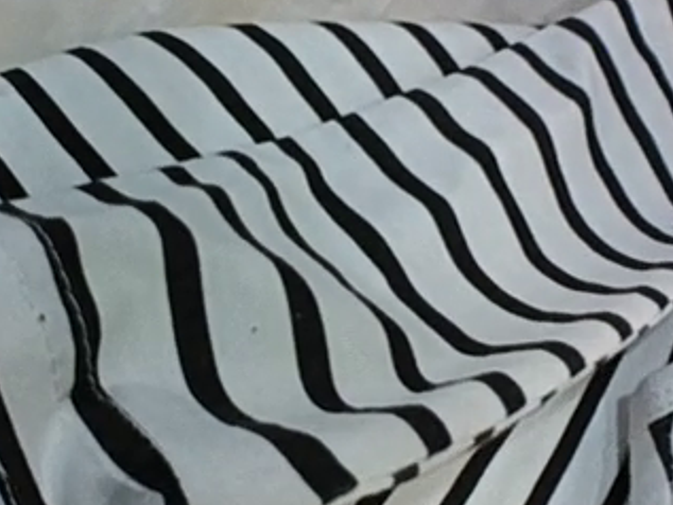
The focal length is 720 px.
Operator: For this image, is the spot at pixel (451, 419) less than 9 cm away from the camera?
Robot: No.
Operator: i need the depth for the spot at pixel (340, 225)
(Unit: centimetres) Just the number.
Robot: 15.9
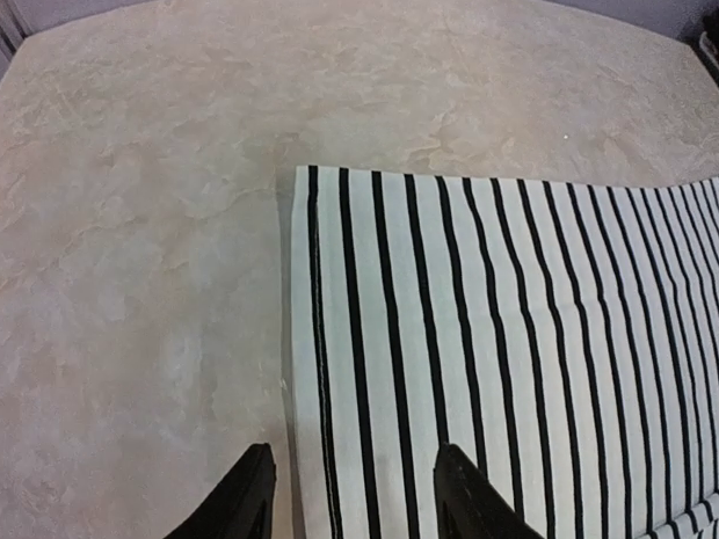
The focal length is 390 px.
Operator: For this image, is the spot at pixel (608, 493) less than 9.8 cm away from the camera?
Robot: No.
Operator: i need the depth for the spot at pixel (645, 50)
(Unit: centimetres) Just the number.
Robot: 32.1
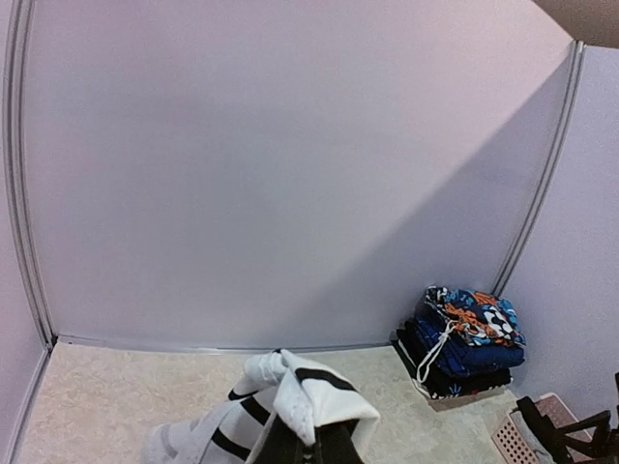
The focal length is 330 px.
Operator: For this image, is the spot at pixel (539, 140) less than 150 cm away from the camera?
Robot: Yes.
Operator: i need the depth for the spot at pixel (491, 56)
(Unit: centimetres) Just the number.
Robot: 55.8
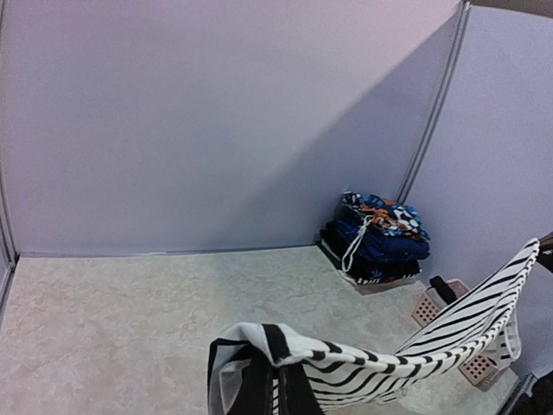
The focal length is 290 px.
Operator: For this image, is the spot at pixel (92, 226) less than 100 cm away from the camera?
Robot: Yes.
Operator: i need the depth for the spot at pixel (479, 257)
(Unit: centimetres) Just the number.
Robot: 73.6
